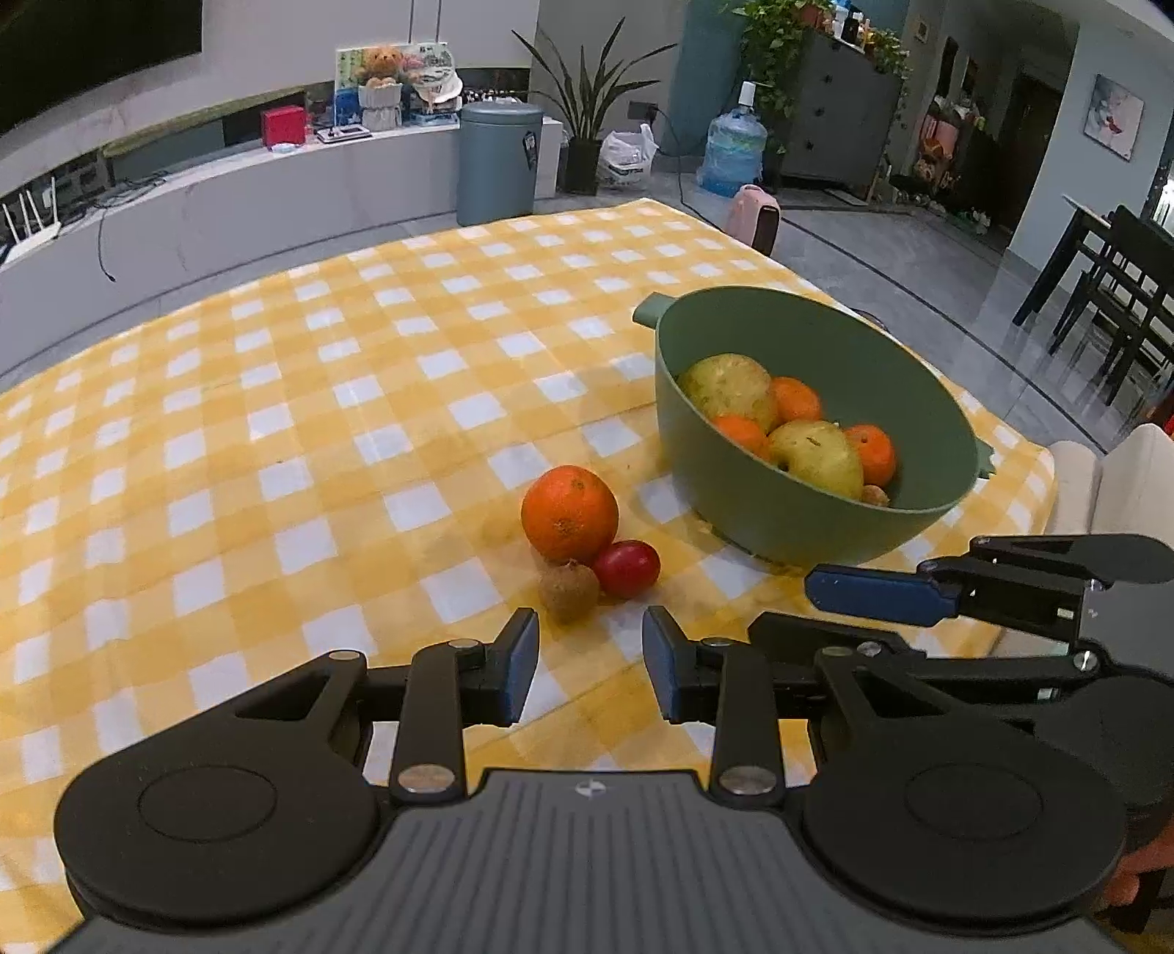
### open gripper how much for the small brown fruit located at (569, 588)?
A: 13 mm
B: 51 mm
C: 26 mm
D: 102 mm
C

### checking depth order, the grey bin located at (499, 133) or the orange located at (878, 455) nearer the camera?
A: the grey bin
B: the orange
B

### Give the depth of the small brown fruit located at (569, 588) relative to the camera.
A: 520 mm
B: 349 mm
C: 157 mm
D: 234 mm
D

